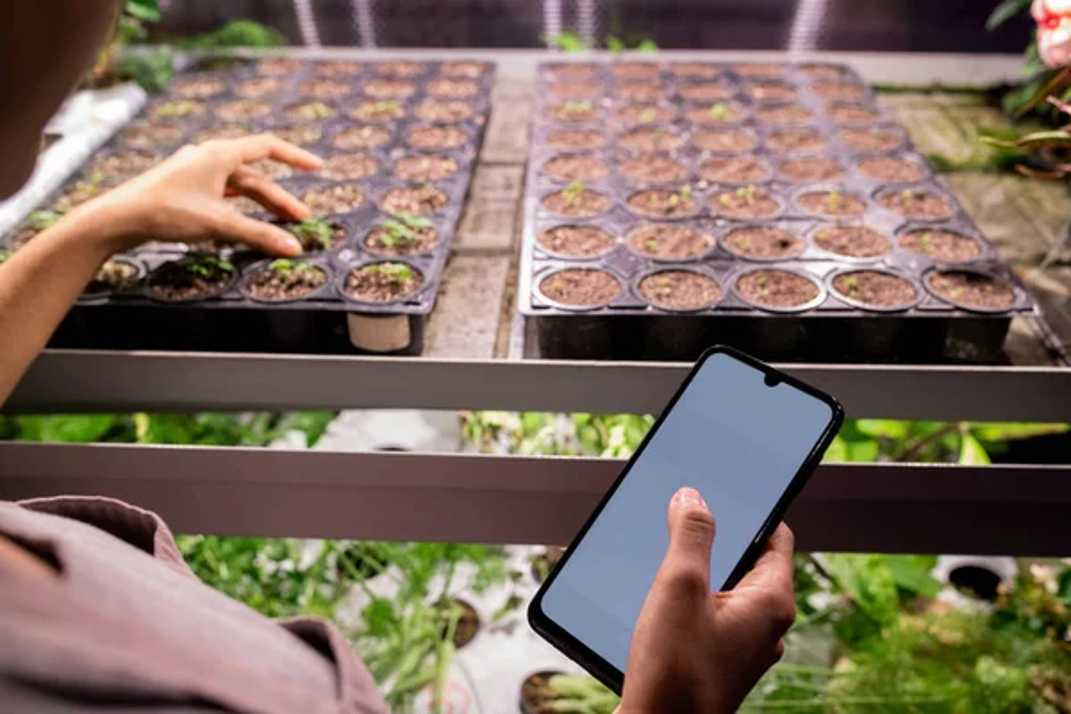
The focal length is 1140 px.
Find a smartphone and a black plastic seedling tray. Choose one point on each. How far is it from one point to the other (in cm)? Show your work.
Smartphone: pixel (707, 454), depth ≈ 49.1 cm
Black plastic seedling tray: pixel (788, 213), depth ≈ 72.6 cm
Offset in the image plane ≈ 15.9 cm
Depth offset = 72.6 − 49.1 = 23.5 cm
Straight-line distance = √(offset in the image plane² + depth offset²) = √(15.9² + 23.5²) = 28.4 cm
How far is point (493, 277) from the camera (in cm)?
69.0
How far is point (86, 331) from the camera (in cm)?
64.6
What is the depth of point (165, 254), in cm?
67.2
